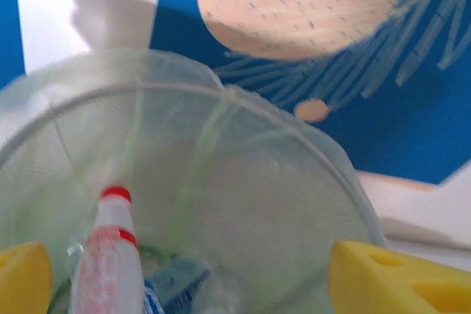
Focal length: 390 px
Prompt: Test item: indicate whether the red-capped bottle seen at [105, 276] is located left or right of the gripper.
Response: left

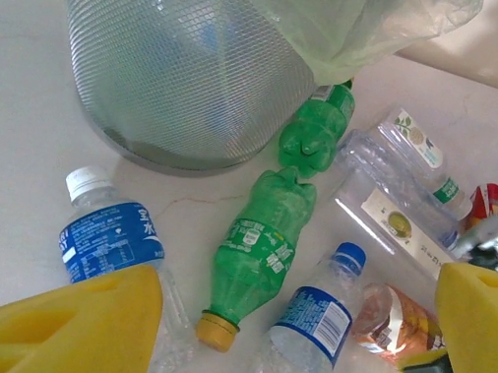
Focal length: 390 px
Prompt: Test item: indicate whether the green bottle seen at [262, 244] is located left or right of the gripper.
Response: left

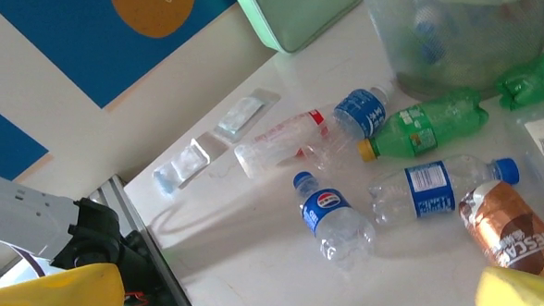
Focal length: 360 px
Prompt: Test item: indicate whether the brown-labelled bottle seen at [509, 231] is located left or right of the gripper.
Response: right

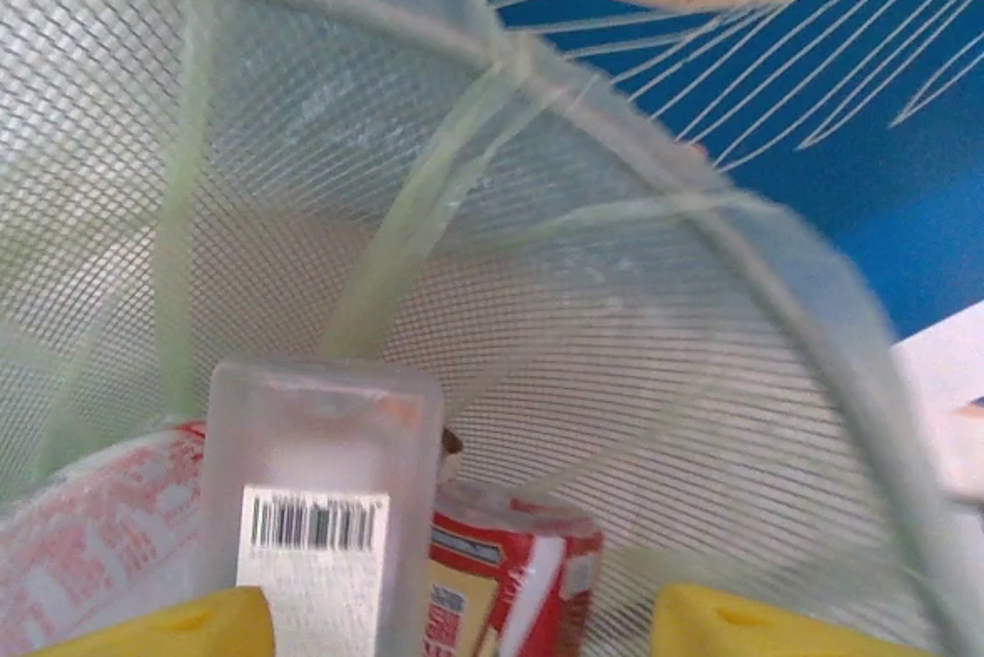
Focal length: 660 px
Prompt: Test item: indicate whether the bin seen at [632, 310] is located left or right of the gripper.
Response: right

